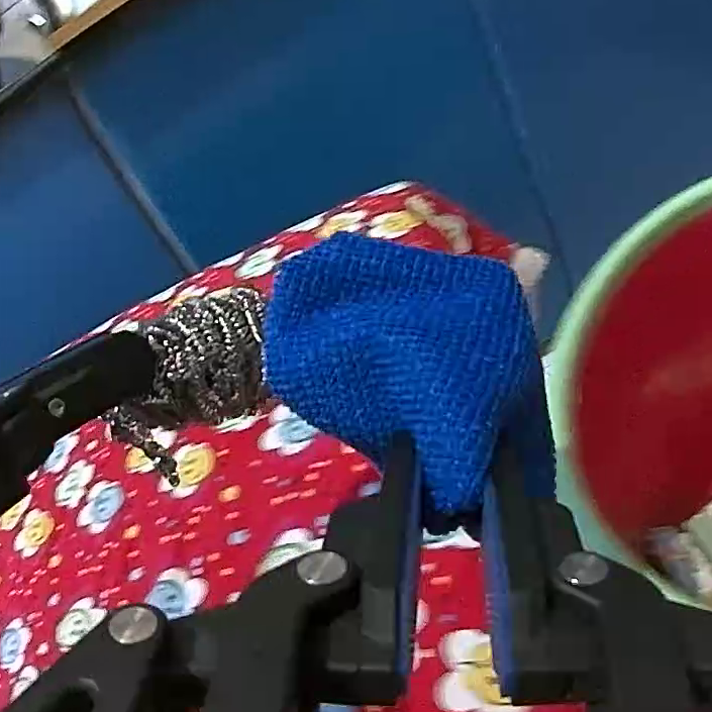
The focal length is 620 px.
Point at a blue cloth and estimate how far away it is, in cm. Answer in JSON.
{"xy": [384, 337], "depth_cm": 12.1}
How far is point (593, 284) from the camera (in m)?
0.271
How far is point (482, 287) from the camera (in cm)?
13.9
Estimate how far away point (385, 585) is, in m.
0.078
